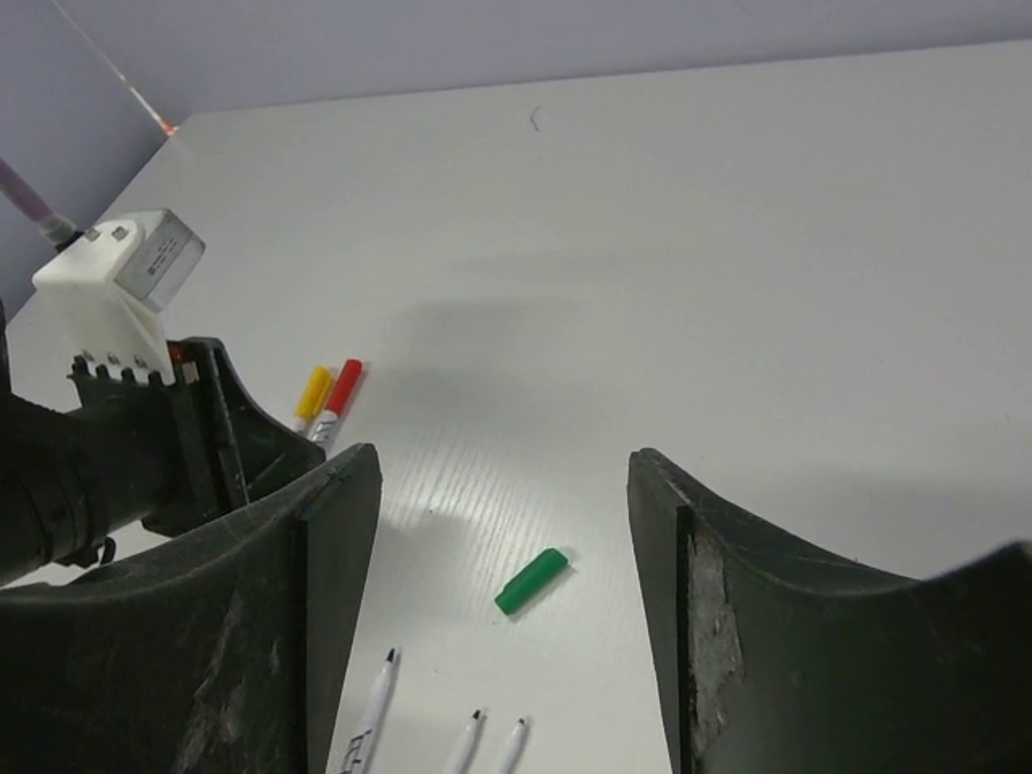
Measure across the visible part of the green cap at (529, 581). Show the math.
Real size: about 4.1 cm
Edge pixels: (500, 608), (561, 553)
Size in the image = sqrt((561 - 500)^2 + (608 - 553)^2) = 82 px
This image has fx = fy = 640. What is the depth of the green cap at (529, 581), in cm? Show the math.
Distance from the camera = focal length * real size / size in the image = 640 * 4.1 / 82 = 32.0 cm
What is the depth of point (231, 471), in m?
0.302
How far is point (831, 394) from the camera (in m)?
0.343
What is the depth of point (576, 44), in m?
0.559
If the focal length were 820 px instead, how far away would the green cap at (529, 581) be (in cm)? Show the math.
Distance from the camera = focal length * real size / size in the image = 820 * 4.1 / 82 = 41.0 cm
